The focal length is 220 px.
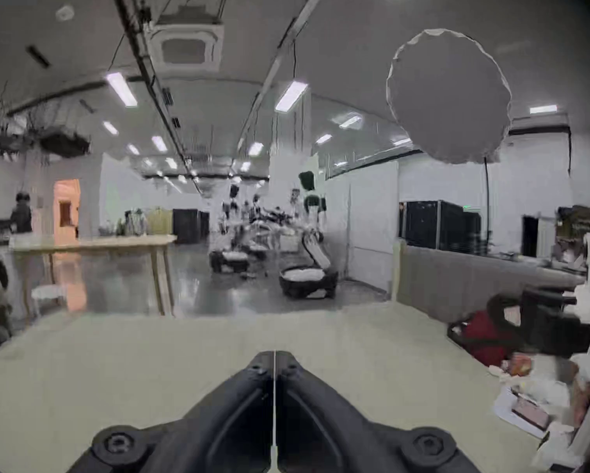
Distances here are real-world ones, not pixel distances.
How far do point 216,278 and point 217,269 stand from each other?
190 millimetres

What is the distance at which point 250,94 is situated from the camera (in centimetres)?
612.8

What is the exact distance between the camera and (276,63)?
3666 millimetres

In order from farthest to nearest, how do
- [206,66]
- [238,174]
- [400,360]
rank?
[238,174] → [206,66] → [400,360]

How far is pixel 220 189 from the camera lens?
7.953m

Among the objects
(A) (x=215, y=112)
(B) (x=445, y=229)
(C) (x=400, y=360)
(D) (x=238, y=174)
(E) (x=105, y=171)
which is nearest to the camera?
(C) (x=400, y=360)

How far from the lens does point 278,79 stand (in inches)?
218.60

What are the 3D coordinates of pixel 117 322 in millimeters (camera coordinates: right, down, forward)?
(-794, 375, 727)

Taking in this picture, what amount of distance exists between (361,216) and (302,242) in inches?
45.13

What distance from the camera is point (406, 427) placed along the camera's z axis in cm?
34.0

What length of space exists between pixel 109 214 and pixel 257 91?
19.834 ft

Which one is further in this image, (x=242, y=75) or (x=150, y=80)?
(x=242, y=75)

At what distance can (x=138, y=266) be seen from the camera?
155.73 inches

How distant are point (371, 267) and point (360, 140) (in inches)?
296.35

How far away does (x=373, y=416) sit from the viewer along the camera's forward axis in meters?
0.392

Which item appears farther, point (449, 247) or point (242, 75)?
point (242, 75)

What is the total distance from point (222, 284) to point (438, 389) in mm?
3058

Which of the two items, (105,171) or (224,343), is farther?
(105,171)

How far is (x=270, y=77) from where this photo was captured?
4146mm

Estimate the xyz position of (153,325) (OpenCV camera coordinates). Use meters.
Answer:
(-0.607, 0.378, 0.770)

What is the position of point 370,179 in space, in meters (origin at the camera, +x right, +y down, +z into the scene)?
(1.114, -0.853, 3.123)

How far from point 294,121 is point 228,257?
4574 mm

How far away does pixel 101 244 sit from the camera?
1.301 m
